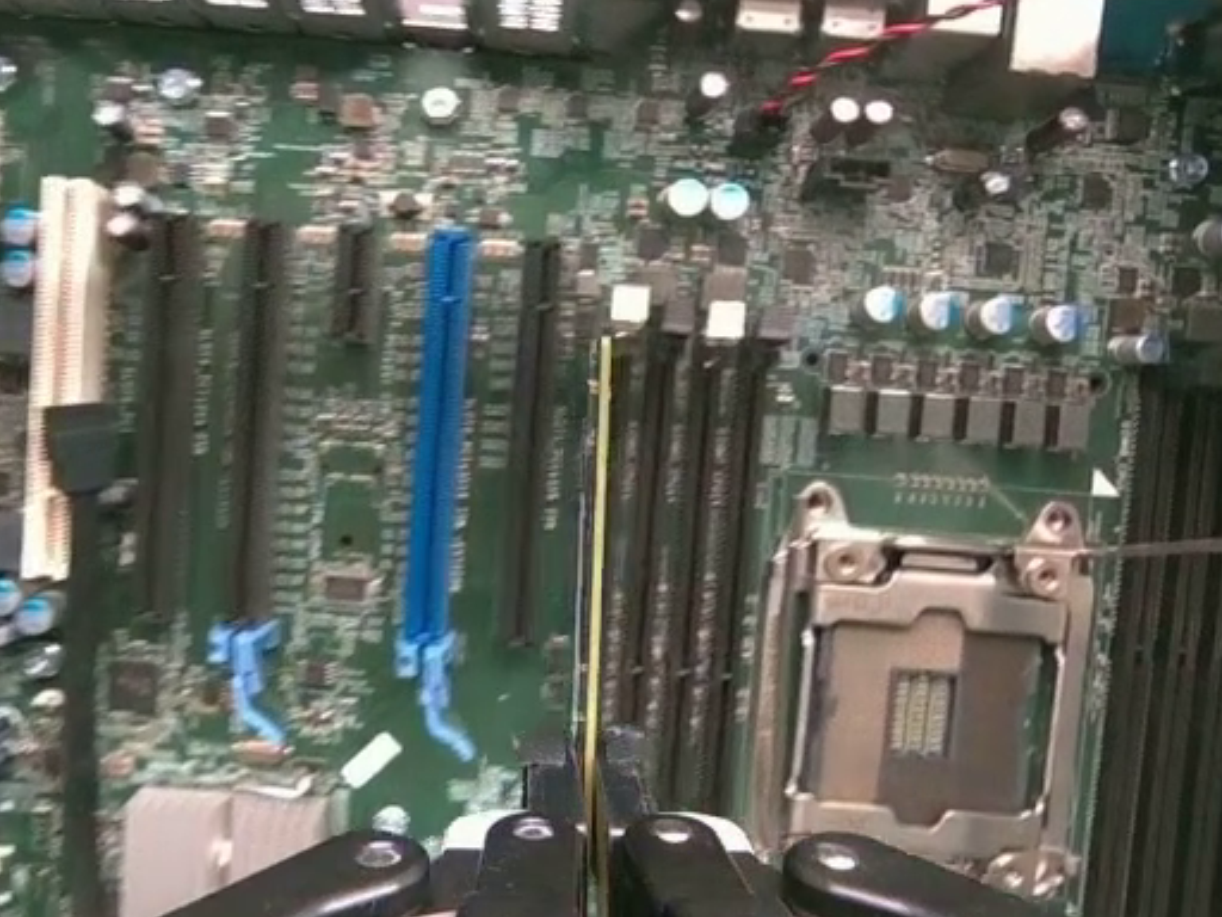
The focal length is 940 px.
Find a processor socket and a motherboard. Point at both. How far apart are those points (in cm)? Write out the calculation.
Processor socket: at (920, 672), depth ≈ 21.7 cm
Motherboard: at (581, 399), depth ≈ 21.5 cm
Offset across the image ≈ 10.1 cm
Depth offset = 21.7 - 21.5 = 0.2 cm
Total distance = sqrt(offset across the image^2 + depth offset^2) = sqrt(10.1^2 + 0.2^2) = 10.1 cm
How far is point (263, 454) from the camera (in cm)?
21.2
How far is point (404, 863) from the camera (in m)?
0.098
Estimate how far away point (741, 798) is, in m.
0.218
